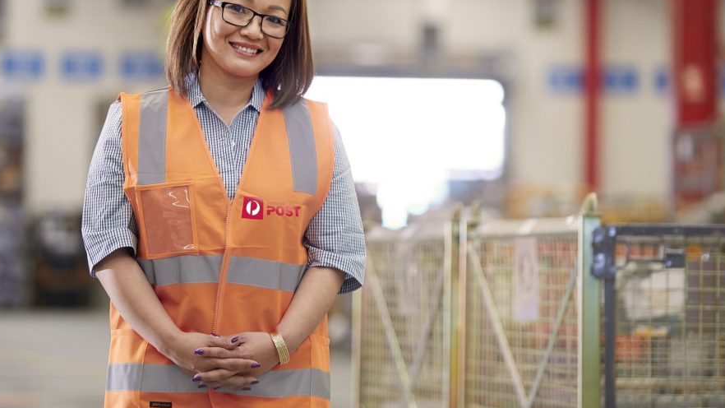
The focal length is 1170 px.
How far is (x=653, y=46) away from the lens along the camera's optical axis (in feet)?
71.1

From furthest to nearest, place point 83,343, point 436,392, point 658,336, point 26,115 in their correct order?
1. point 26,115
2. point 83,343
3. point 436,392
4. point 658,336

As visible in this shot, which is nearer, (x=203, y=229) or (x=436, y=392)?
(x=203, y=229)

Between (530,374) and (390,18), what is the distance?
17741mm

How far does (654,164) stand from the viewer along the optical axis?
70.9ft

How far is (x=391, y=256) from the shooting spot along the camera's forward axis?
5.02 meters

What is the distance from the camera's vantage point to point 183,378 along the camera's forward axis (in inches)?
92.4

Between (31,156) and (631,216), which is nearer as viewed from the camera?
(631,216)

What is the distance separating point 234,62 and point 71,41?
61.0 ft

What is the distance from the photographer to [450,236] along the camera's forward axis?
431cm

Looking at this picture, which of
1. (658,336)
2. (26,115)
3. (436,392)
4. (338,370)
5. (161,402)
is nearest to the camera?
(161,402)

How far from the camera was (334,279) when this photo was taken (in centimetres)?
247

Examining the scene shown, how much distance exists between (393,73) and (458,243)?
1666 centimetres

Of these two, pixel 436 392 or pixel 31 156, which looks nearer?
pixel 436 392

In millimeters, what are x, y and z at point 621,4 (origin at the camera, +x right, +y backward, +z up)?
(4767, -21679, 3667)

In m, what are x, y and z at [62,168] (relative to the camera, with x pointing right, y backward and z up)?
(-5.21, -20.17, 0.62)

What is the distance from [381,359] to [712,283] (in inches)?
74.2

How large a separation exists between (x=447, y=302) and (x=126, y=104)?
7.05ft

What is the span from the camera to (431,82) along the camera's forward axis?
20958 millimetres

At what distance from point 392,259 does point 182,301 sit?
2.70 meters

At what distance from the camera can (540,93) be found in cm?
2129

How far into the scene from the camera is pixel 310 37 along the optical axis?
2.61 meters

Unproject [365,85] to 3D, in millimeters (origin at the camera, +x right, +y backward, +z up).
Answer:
(51, -20951, 2124)
